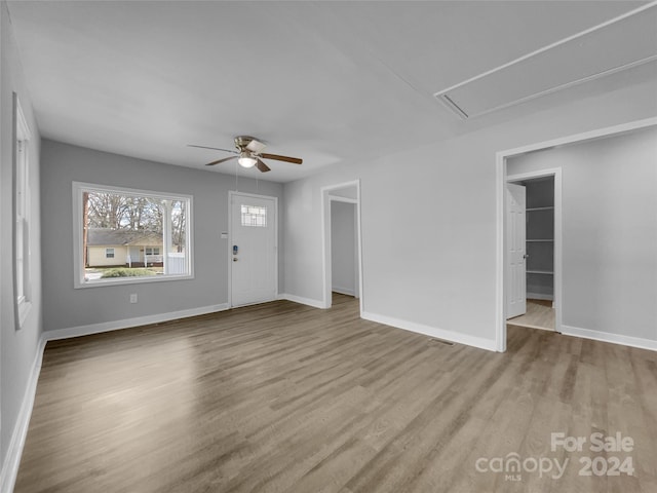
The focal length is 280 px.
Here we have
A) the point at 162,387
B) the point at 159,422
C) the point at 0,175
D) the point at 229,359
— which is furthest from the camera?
the point at 229,359

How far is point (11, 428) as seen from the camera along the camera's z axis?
1613 mm

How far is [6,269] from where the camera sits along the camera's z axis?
1.55m

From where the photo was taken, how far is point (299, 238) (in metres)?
5.78

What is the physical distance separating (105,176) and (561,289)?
6.52 metres

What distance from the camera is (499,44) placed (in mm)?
1853

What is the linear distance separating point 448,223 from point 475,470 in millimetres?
2623

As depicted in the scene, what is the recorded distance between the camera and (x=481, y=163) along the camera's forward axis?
10.7 feet

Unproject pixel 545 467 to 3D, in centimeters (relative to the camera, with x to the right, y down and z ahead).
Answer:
(119, 122, 156)

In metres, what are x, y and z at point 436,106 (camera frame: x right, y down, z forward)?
(1.04, -1.34, 2.71)

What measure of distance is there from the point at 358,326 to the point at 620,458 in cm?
284

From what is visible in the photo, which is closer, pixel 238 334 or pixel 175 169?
pixel 238 334

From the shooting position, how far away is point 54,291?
3643 mm

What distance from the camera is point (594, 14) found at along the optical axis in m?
1.60

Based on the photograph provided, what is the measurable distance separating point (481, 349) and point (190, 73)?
3882mm

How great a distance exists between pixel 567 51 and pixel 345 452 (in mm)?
2944

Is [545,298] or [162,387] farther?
[545,298]

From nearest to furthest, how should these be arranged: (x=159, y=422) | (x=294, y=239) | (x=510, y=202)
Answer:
(x=159, y=422) → (x=510, y=202) → (x=294, y=239)

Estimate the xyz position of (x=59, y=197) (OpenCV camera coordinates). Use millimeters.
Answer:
(-3505, -634, 3686)

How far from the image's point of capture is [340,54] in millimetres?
1956

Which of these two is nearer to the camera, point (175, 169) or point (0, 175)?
point (0, 175)

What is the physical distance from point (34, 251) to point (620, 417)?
5.18 m

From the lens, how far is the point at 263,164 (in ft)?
12.3
